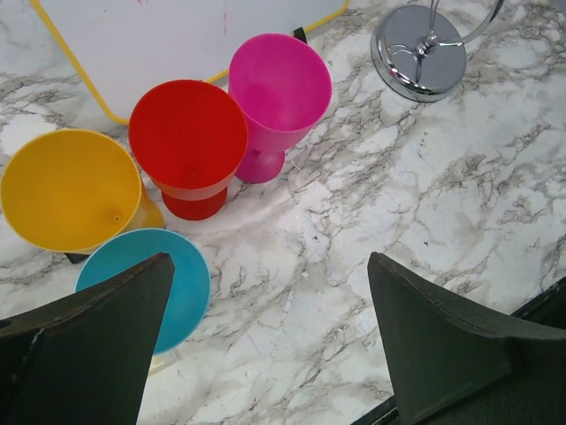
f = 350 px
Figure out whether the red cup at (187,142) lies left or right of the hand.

Left

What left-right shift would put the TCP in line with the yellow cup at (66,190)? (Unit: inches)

Left: 6.4 in

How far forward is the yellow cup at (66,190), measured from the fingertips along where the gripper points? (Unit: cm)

10.6 cm

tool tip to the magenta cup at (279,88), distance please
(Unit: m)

0.232 m

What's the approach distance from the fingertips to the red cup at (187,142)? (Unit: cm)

17.2 cm

